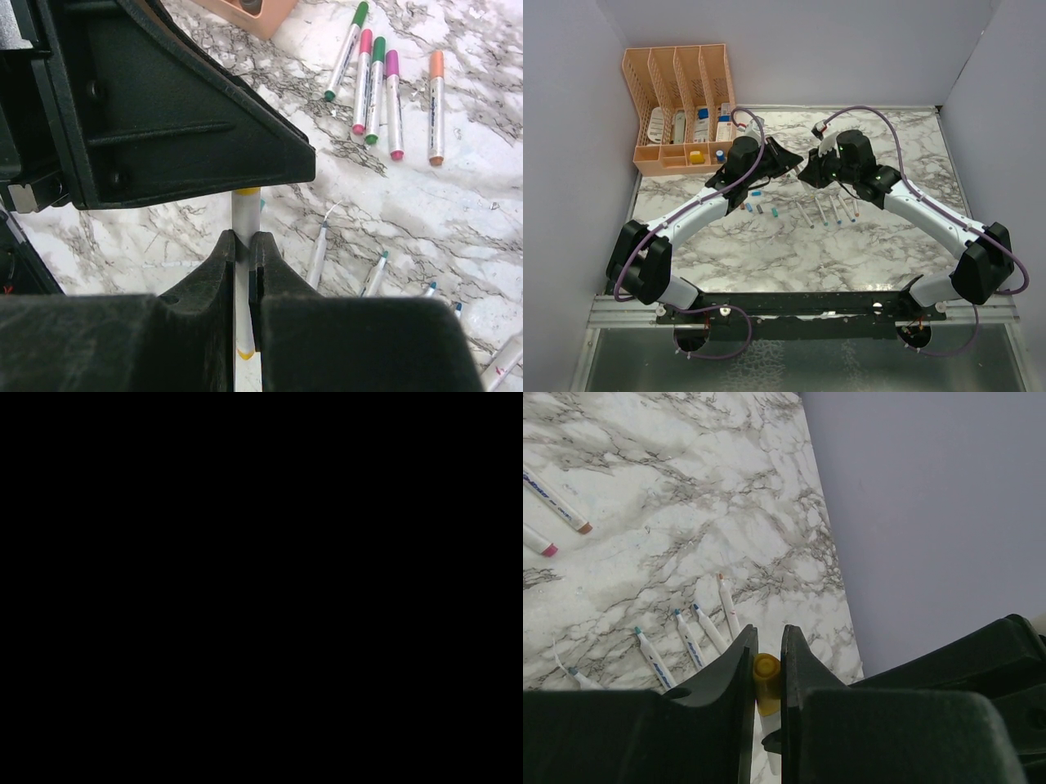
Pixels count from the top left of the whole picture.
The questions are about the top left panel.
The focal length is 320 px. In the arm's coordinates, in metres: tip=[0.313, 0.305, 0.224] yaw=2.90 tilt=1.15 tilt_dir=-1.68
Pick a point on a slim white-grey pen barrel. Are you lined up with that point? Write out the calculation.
Slim white-grey pen barrel: at (246, 216)
Where the gripper would land if lowered straight down: (248, 237)
Error right in the image ≈ 0.002 m
Error up in the image ≈ 0.008 m
Image right, in the arm's axes = (cos(yaw), sin(yaw)) = (cos(2.90), sin(2.90)) = (-0.971, 0.239)
Image up, in the arm's axes = (-sin(yaw), cos(yaw)) = (-0.239, -0.971)
Move = error right × image right + error up × image up = 0.002 × (-0.971, 0.239) + 0.008 × (-0.239, -0.971) = (-0.004, -0.007) m
Target = tip + move = (0.313, 0.305) + (-0.004, -0.007) = (0.309, 0.298) m
Length of the move = √((-0.004)² + (-0.007)²) = 0.008 m
Lined up (within 0.02 m)? 0.008 < 0.02, so yes
